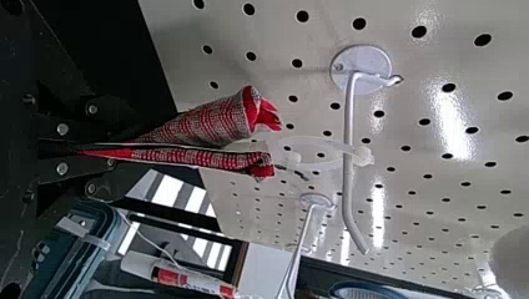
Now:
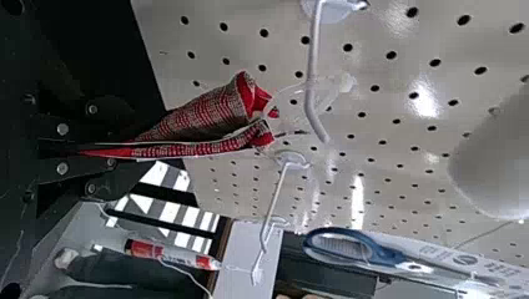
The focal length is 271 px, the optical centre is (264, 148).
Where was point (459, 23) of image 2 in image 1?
[500, 98]
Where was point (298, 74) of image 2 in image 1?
[327, 133]
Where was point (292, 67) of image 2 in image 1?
[321, 127]
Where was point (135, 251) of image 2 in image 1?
[161, 279]
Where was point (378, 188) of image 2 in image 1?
[406, 230]
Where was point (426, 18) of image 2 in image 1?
[463, 93]
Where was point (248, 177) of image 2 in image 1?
[273, 213]
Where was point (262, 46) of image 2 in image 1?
[291, 109]
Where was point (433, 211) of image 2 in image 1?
[465, 252]
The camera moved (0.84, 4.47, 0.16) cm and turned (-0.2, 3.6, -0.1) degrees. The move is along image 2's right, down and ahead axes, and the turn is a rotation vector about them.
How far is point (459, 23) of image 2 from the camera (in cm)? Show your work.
Match in image 1: (500, 98)
Lens distortion: small
Corrected for the turn = (500, 98) rotated by (0.2, -3.6, 0.1) degrees = (472, 100)
Disparity in y = 100 - 23 = 77 px
Pixels from centre = 100 - 148 = -48 px
Depth = (focal length * move down - pixels from centre * move ahead) / disparity = (271 * 4.47 - (-48) * 0.16) / 77 = (1211.37 - (-7.68)) / 77 = 1219.05 / 77 = 15.8 cm
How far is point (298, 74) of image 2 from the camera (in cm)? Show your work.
Match in image 1: (327, 133)
Lens distortion: small
Corrected for the turn = (327, 133) rotated by (0.2, -3.6, 0.1) degrees = (309, 132)
Disparity in y = 132 - 74 = 58 px
Pixels from centre = 132 - 148 = -16 px
Depth = (focal length * move down - pixels from centre * move ahead) / disparity = (271 * 4.47 - (-16) * 0.16) / 58 = (1211.37 - (-2.56)) / 58 = 1213.93 / 58 = 20.9 cm
